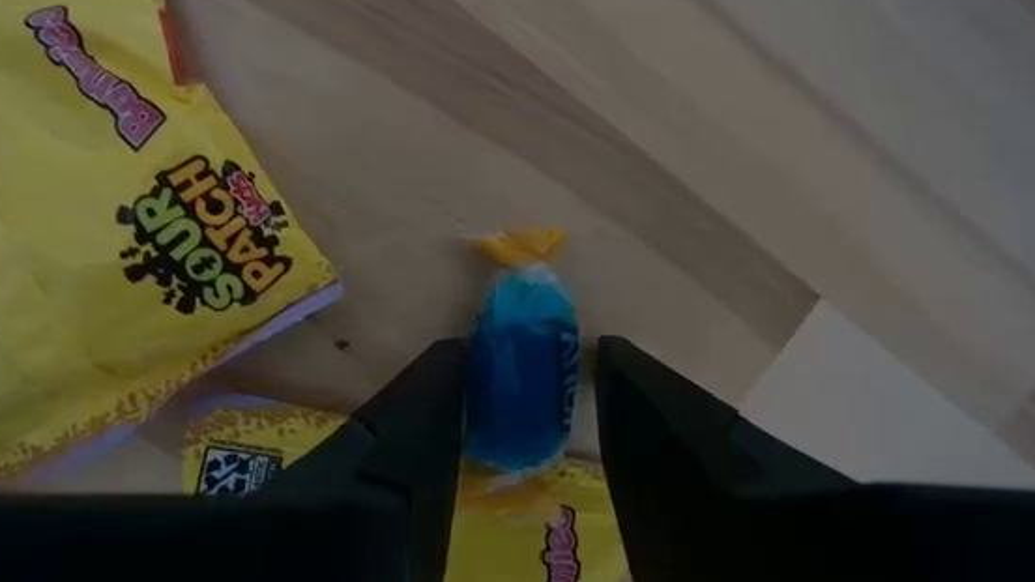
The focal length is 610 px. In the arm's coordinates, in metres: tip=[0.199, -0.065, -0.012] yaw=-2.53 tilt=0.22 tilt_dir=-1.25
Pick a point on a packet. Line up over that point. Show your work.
Packet: pixel (83, 249)
Going straight down, the gripper lands at: (514, 359)
Offset right in the picture ≈ -0.066 m
Offset up in the picture ≈ 0.022 m
Picture right, in the arm's axes = (cos(yaw), sin(yaw)) = (cos(-2.53), sin(-2.53)) = (-0.819, -0.574)
Picture up, in the arm's axes = (-sin(yaw), cos(yaw)) = (0.574, -0.819)
Move = offset right × picture right + offset up × picture up = -0.066 × (-0.819, -0.574) + 0.022 × (0.574, -0.819) = (0.067, 0.020) m
Target = tip + move = (0.199, -0.065) + (0.067, 0.020) = (0.266, -0.045) m
Distance to move = √(0.067² + 0.020²) = 0.070 m
Lined up already (within 0.02 m)? 0.070 ≥ 0.02, so no
